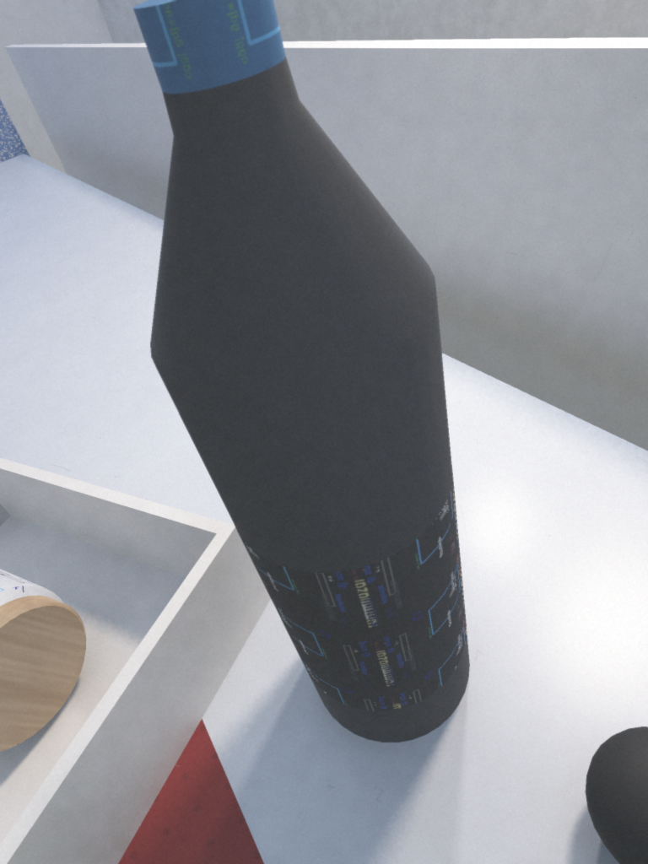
Query: I need the depth offset of the point at (319, 74) relative to the point at (202, 100), please. [inches]
Result: roughly 17.8 inches
Query: how far away is the bottle @ (308, 372) from the camera in this shot
[inches]
Result: roughly 5.7 inches
Query: What's the 3D distance the bottle @ (308, 372) to the point at (319, 74)? [inches]
Result: roughly 21.8 inches
Query: Which is the more distant of the point at (583, 301) and the point at (78, 677)?
Result: the point at (583, 301)
Query: The point at (128, 205) is how far from the camera? [inches]
Result: roughly 40.4 inches
Query: The point at (78, 677) and the point at (109, 726): distance? [inches]
Result: roughly 4.0 inches
Query: Give the depth of the point at (109, 726) relative to the camera. [inches]
Result: roughly 10.4 inches
Query: Give me the depth of the point at (573, 826). [inches]
Result: roughly 10.2 inches
